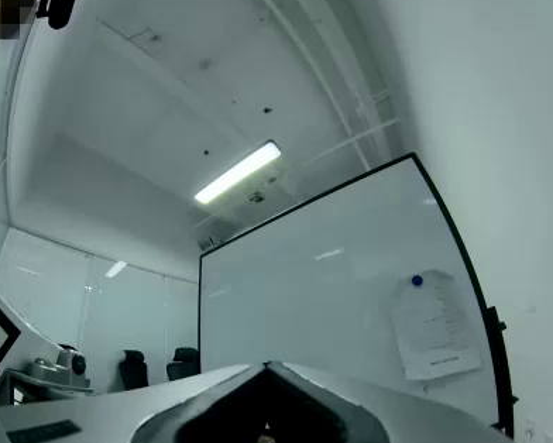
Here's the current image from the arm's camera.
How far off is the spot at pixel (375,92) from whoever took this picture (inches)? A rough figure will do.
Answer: Approximately 92 in.
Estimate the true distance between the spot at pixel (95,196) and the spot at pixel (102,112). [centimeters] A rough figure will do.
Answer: That's roughly 131 cm.
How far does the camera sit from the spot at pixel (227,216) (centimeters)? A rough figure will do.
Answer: Somewhere near 424 cm.
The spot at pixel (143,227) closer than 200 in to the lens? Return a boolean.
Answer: True
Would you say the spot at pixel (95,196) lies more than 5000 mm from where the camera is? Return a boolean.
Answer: False
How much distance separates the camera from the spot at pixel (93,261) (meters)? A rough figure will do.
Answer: Its depth is about 2.38 m.
